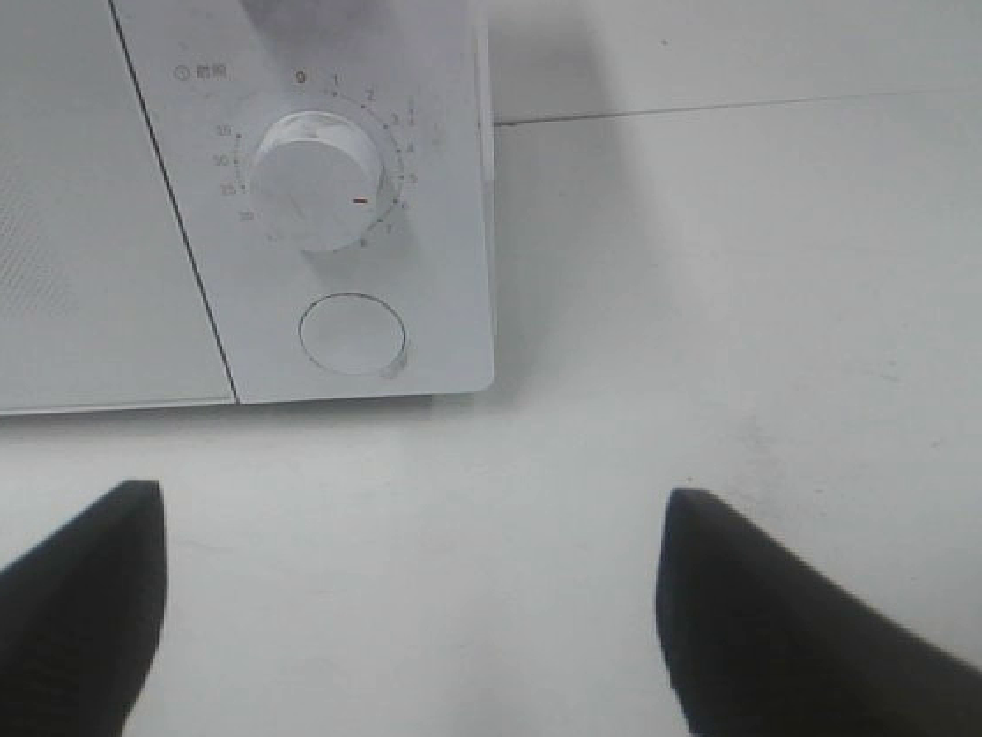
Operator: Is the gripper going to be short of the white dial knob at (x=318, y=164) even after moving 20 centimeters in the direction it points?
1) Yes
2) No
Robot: 2
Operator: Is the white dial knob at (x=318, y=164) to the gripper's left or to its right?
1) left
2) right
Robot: 1
